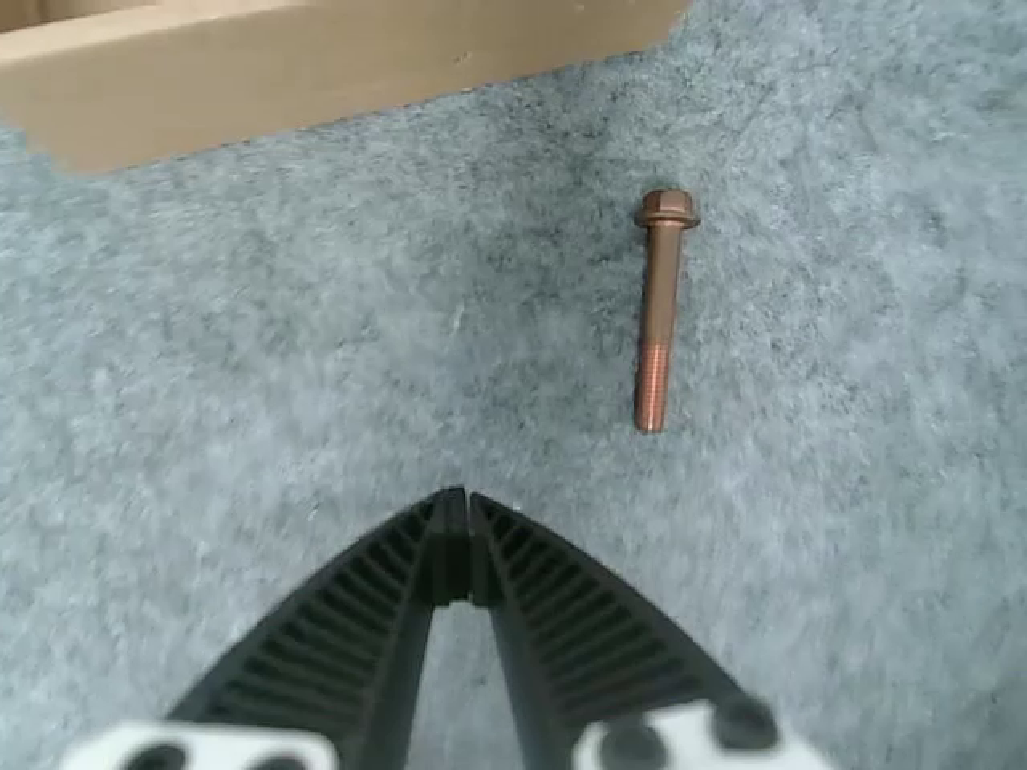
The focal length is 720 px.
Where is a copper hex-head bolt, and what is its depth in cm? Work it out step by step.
Location: (668, 209)
Opposite edges: (666, 405), (668, 190)
Span in the image = √((668 - 666)² + (405 - 190)²) = 215 px
Real span ≈ 6.8 cm
Depth = focal length · real span / span in the image = 720 · 6.8 / 215 = 22.8 cm
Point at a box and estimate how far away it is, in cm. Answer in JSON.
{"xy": [113, 84], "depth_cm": 17.2}
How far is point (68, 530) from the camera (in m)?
0.211
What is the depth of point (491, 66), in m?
0.219
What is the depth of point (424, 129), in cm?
22.9
